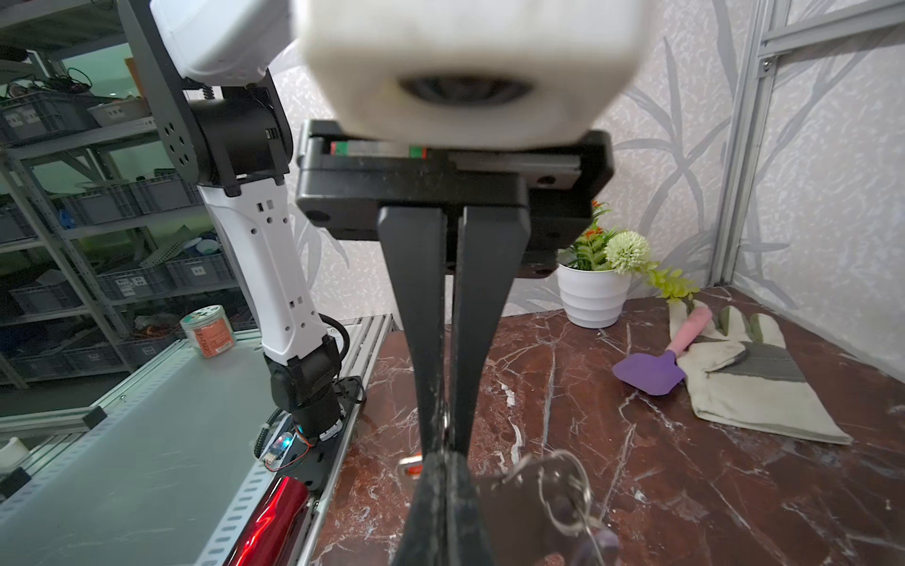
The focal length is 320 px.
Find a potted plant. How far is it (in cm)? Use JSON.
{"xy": [608, 256], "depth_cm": 51.2}
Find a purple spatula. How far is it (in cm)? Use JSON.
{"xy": [648, 372], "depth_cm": 45.2}
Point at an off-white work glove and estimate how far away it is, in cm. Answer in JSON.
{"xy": [749, 390], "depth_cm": 40.8}
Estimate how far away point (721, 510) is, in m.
0.306
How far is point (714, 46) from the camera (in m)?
0.547
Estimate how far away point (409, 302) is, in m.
0.095
